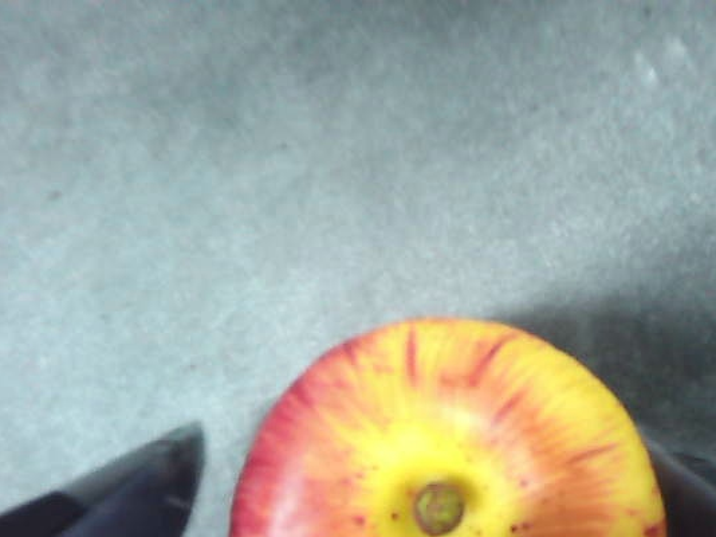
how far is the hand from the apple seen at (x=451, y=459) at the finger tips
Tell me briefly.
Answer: About 0.050 metres straight-line.
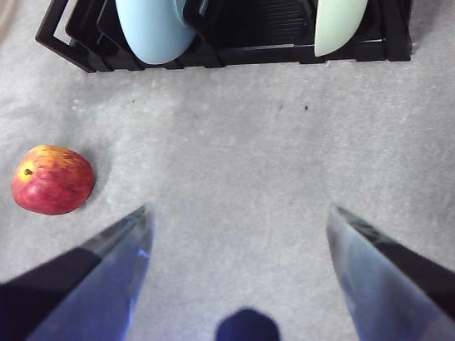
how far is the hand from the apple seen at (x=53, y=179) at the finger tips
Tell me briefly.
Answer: About 0.302 metres straight-line.
